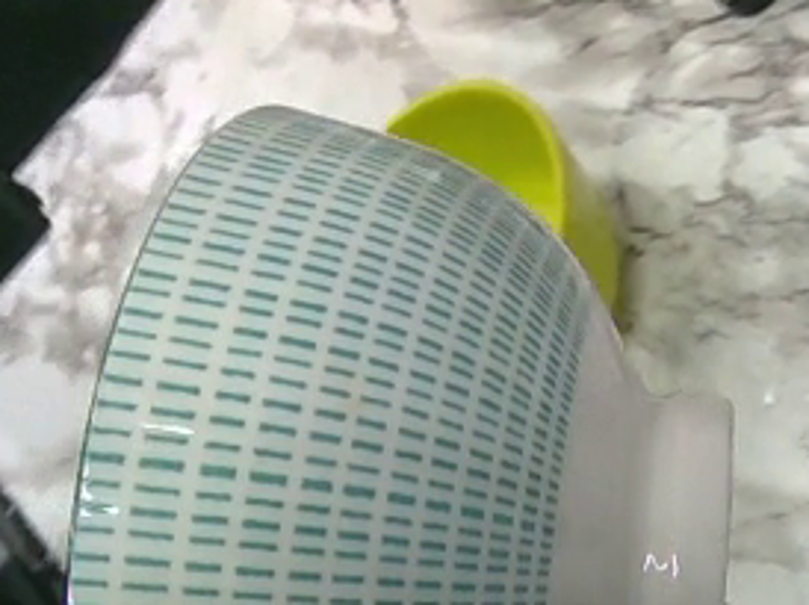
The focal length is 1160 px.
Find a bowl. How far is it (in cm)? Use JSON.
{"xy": [400, 544], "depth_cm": 10.7}
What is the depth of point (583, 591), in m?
0.12
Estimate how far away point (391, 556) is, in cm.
10.6
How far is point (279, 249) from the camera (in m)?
0.11
